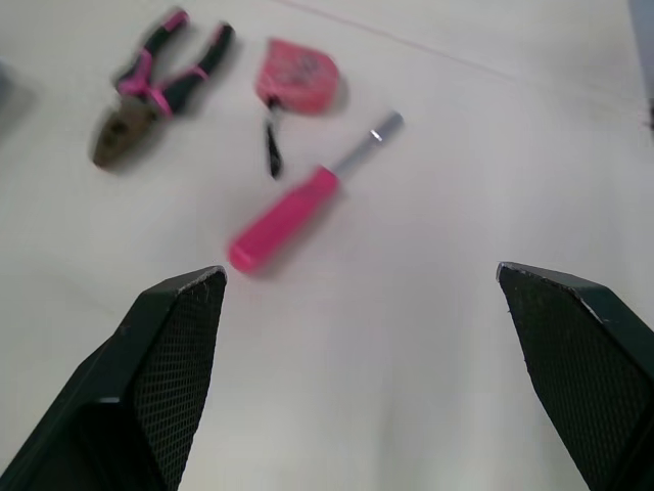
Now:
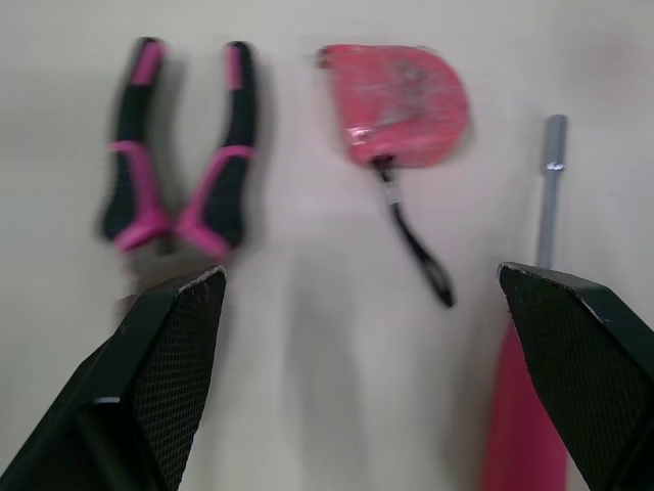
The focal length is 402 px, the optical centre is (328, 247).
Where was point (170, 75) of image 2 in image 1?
[185, 33]
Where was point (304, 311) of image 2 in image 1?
[197, 153]
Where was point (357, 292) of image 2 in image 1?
[229, 155]
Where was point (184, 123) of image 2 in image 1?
[182, 56]
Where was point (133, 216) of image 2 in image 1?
[131, 78]
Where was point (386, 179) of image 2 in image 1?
[271, 109]
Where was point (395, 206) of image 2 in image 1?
[270, 124]
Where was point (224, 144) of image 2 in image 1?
[193, 66]
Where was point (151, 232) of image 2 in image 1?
[137, 90]
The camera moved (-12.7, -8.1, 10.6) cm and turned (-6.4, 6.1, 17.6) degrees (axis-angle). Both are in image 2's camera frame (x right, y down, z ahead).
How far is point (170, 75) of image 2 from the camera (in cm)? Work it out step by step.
Match in image 1: (185, 33)
Lens distortion: small
Corrected for the turn = (185, 33) rotated by (6.4, -6.1, -17.6) degrees = (50, 27)
Shift in x = 50 - 170 = -120 px
Pixels from centre = 50 - 328 = -278 px
Depth = (focal length · move right - pixels from centre · move ahead) / shift = (402 · (-12.7) - (-278) · 10.6) / (-120) = (-5105.4 - (-2946.8)) / (-120) = -2158.6 / (-120) = 18.0 cm
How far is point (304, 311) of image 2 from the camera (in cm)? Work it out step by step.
Match in image 1: (197, 153)
Lens distortion: small
Corrected for the turn = (197, 153) rotated by (6.4, -6.1, -17.6) degrees = (112, 154)
Shift in x = 112 - 304 = -192 px
Pixels from centre = 112 - 328 = -216 px
Depth = (focal length · move right - pixels from centre · move ahead) / shift = (402 · (-12.7) - (-216) · 10.6) / (-192) = (-5105.4 - (-2289.6)) / (-192) = -2815.8 / (-192) = 14.7 cm
